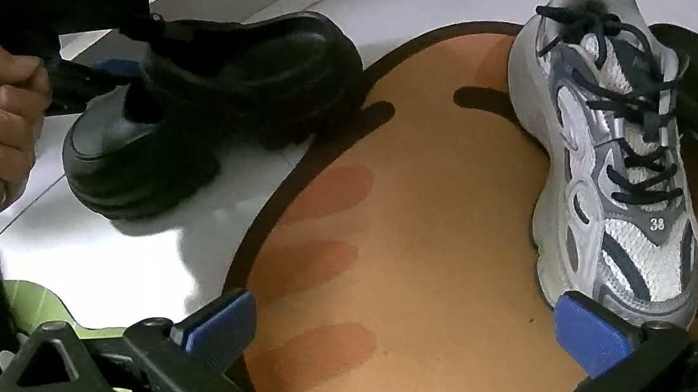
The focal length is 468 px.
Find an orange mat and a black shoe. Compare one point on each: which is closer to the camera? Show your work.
Orange mat: pixel (416, 230), depth ≈ 32.2 cm
Black shoe: pixel (125, 167), depth ≈ 27.4 cm
Depths: 27.4 < 32.2
Closer to the camera: black shoe
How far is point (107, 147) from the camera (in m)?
0.268
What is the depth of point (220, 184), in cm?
35.0
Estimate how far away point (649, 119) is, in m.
0.236
